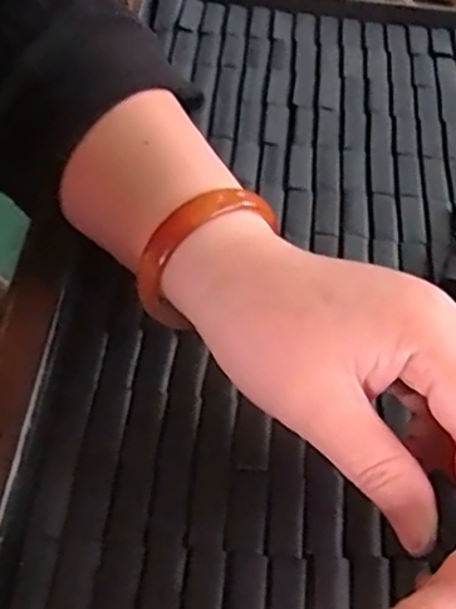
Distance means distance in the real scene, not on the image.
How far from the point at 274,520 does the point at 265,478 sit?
17mm

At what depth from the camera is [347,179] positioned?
38.9 centimetres

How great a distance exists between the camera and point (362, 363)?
230mm

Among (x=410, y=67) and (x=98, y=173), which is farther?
(x=410, y=67)

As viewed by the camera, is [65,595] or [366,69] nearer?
[65,595]

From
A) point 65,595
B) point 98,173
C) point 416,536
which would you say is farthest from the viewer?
point 98,173

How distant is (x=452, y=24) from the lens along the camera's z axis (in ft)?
1.564

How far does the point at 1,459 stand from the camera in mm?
325

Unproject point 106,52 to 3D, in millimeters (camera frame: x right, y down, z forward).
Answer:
(-53, -111, 321)

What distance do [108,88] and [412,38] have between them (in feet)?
0.802

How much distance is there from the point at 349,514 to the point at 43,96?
216 mm

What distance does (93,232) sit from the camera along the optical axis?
31.2cm

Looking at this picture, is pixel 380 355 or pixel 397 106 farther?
pixel 397 106

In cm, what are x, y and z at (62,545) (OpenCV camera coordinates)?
(-6.1, 8.9, 27.5)

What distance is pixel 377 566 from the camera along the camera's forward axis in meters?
0.272

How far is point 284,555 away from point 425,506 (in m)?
0.069

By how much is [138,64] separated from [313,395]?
0.585 feet

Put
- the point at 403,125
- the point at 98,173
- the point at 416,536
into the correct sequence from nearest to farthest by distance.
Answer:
the point at 416,536, the point at 98,173, the point at 403,125

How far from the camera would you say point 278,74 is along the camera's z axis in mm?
437

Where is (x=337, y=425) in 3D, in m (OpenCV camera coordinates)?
(0.035, 0.039, 0.232)

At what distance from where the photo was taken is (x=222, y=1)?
1.555ft

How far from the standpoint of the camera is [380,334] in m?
0.227

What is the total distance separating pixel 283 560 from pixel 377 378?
86 millimetres
